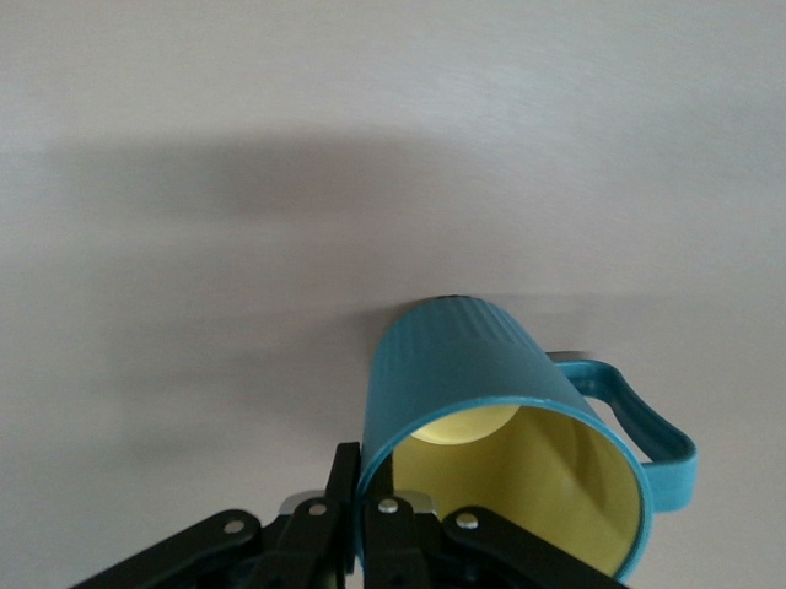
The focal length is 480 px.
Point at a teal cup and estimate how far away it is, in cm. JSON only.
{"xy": [486, 423], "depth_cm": 22.1}
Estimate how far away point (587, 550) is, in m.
0.152
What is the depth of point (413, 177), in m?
0.186
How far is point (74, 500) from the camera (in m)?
0.232
